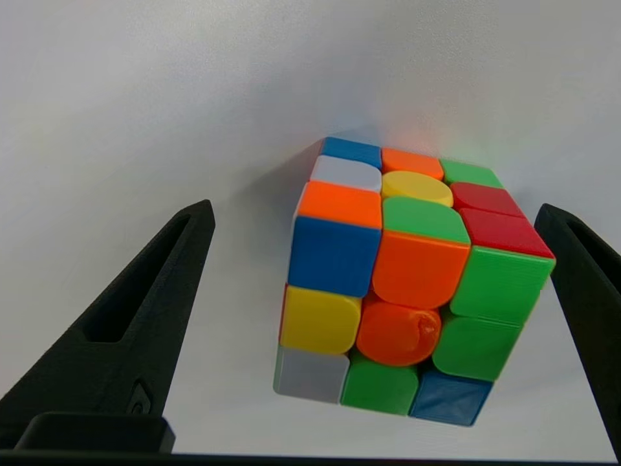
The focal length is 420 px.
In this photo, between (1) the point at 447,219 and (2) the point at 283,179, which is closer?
(1) the point at 447,219

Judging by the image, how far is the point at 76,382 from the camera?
0.068 metres

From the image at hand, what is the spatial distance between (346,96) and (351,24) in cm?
2.2

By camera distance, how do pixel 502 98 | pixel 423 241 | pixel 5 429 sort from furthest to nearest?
1. pixel 502 98
2. pixel 423 241
3. pixel 5 429

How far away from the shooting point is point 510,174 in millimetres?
144

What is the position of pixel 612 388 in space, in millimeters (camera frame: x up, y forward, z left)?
(-35, 91, -69)

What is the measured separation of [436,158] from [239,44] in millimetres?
74

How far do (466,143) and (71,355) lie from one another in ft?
0.422

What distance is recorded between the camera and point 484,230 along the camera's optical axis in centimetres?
10.3

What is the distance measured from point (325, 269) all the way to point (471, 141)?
0.075 m

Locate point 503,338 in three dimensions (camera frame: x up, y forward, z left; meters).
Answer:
(-0.027, 0.105, -0.049)

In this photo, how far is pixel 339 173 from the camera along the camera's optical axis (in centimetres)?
11.9

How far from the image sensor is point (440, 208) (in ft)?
0.357

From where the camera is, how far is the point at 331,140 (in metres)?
0.142

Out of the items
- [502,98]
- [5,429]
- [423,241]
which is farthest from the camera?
[502,98]

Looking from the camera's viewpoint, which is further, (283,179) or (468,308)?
(283,179)

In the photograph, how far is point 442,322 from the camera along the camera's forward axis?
0.106 meters

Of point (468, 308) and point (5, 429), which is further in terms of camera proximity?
point (468, 308)

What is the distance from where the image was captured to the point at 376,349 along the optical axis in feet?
0.356

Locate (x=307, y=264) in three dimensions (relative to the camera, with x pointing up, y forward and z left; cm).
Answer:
(-0.8, 10.1, 0.1)

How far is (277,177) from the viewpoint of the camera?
150 millimetres

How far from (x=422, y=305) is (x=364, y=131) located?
0.222 feet

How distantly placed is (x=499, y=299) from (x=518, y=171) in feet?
0.205
